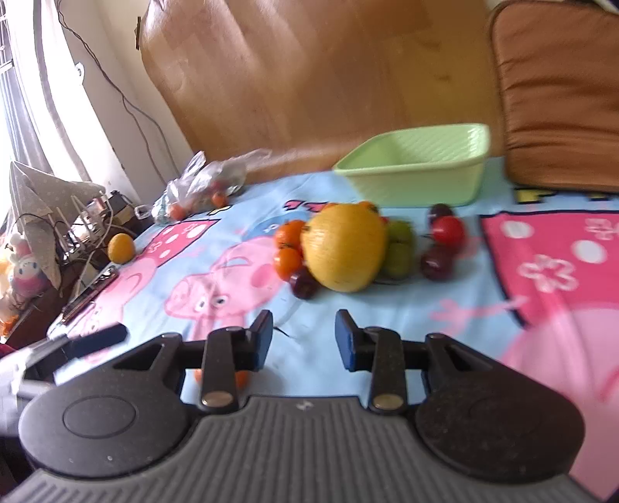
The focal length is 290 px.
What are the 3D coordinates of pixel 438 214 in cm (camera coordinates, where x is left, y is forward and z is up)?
(-11.3, 22.2, 2.9)

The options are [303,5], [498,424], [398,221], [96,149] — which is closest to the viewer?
[498,424]

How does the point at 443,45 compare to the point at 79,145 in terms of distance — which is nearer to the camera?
the point at 443,45

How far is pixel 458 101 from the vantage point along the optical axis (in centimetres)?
34.5

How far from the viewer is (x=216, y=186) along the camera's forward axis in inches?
21.65

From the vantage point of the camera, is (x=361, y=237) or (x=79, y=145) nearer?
(x=361, y=237)

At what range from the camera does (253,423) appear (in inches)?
1.97

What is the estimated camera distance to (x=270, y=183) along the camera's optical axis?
1.787ft

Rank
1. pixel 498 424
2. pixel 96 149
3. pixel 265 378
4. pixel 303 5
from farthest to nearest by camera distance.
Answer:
pixel 96 149 → pixel 303 5 → pixel 265 378 → pixel 498 424

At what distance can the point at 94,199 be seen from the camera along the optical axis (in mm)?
754

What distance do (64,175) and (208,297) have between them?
1.14m

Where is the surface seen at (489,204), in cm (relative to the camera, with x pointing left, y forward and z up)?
(-18.1, 23.6, 4.4)

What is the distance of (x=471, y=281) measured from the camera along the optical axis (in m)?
0.17

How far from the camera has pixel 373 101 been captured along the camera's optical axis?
1.363ft

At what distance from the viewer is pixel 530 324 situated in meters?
0.13

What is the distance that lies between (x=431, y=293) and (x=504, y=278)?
5.5 centimetres

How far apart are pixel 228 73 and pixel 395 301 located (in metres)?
0.55

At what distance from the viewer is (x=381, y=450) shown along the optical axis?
0.138 feet

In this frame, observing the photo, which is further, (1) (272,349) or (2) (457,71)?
(2) (457,71)

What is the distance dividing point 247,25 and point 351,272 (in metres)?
0.49

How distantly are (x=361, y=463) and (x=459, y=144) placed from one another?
39.6 cm

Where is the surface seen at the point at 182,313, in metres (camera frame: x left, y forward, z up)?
(0.128, 0.281, -0.068)

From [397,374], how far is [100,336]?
202mm
